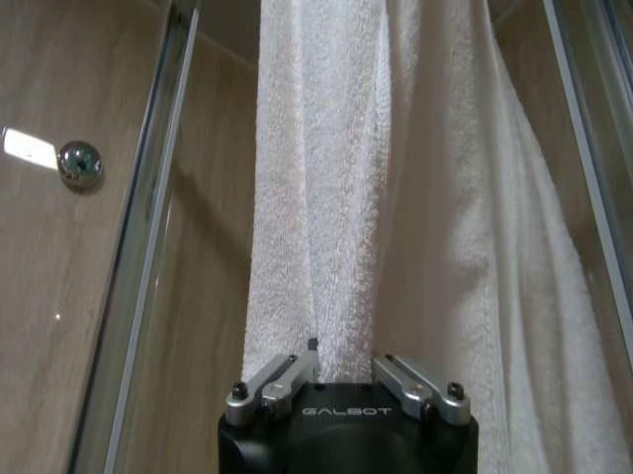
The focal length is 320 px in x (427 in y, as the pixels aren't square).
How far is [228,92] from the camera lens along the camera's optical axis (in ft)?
3.469

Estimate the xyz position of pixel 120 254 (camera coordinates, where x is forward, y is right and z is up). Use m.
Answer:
(0.443, -0.276, -0.009)

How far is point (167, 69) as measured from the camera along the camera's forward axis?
0.521 metres

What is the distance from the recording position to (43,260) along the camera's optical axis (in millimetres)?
739

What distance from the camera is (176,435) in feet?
2.618

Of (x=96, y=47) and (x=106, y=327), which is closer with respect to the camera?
(x=106, y=327)

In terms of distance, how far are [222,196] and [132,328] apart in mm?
607

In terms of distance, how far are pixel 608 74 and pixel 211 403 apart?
92.4cm

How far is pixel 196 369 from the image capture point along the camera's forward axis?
2.807 ft

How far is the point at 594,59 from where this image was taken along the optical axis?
392mm

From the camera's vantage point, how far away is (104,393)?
1.304 ft

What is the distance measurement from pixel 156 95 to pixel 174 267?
44.5cm

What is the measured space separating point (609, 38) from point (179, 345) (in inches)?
36.94

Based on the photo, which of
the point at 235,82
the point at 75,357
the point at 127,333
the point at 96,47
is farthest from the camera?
the point at 235,82

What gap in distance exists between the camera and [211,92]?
1022mm

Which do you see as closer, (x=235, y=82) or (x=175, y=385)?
(x=175, y=385)

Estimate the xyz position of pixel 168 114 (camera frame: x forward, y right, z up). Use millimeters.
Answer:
(496, -233, 152)

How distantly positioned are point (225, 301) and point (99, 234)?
13.34 inches

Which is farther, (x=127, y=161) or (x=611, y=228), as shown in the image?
(x=127, y=161)

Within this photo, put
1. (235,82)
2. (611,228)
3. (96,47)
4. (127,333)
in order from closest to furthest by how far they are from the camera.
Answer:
1. (611,228)
2. (127,333)
3. (96,47)
4. (235,82)

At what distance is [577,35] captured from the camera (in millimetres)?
403

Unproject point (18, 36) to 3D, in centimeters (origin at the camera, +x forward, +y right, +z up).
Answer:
(79.9, -74.8, 39.1)

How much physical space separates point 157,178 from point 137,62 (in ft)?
2.090
